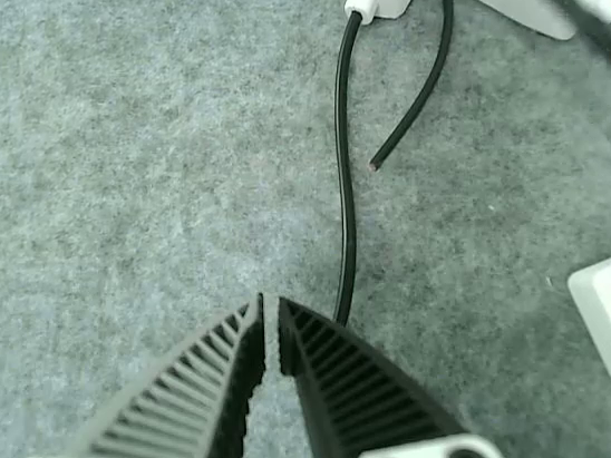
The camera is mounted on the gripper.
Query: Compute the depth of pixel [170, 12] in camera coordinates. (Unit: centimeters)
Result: about 18.3 cm
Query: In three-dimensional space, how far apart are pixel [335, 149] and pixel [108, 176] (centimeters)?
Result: about 7.6 cm
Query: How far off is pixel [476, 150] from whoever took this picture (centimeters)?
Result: about 15.7 cm
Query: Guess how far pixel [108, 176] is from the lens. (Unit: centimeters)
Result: about 17.0 cm
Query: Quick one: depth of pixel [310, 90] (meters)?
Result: about 0.169 m
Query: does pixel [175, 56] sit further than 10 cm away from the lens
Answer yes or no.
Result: yes
